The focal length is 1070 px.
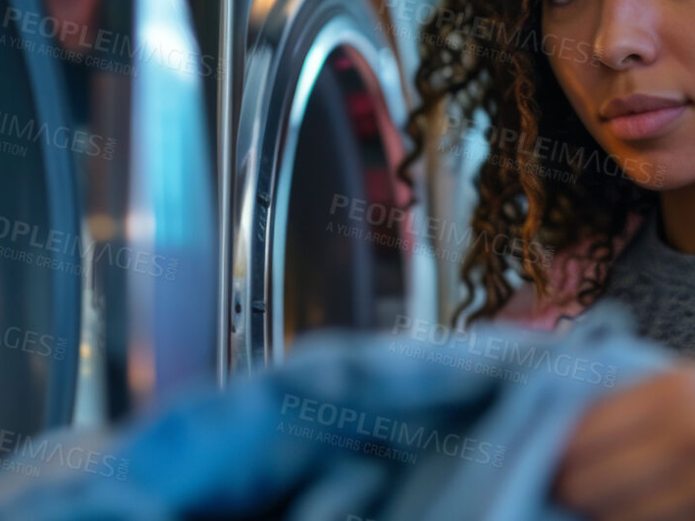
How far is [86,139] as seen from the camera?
71 cm

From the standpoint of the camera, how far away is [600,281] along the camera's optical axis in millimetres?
981

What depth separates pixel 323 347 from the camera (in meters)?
0.35

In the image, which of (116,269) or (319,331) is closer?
(116,269)

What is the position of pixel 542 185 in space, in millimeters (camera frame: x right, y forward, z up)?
(195, 1049, 75)

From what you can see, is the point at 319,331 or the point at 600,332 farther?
the point at 319,331

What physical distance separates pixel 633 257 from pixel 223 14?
42cm

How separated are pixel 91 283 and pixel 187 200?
0.08 metres

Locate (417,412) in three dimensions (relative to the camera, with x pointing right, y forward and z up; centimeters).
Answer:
(2, 35, -5)

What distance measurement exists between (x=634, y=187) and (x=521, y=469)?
2.42 feet

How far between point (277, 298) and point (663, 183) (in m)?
0.41

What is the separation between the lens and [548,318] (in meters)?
1.01

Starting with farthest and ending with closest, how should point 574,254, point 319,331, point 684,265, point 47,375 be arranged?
point 319,331, point 574,254, point 684,265, point 47,375

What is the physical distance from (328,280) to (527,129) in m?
0.37

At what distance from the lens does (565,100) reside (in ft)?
3.37

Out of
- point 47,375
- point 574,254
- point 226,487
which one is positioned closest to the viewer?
point 226,487

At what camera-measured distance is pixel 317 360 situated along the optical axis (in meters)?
0.34

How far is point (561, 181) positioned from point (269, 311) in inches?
12.4

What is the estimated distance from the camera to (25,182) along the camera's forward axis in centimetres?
70

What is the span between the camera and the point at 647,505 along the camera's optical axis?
322 mm

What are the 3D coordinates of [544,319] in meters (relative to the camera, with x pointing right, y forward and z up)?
(0.19, 1.01, -0.06)

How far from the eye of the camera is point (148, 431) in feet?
1.10
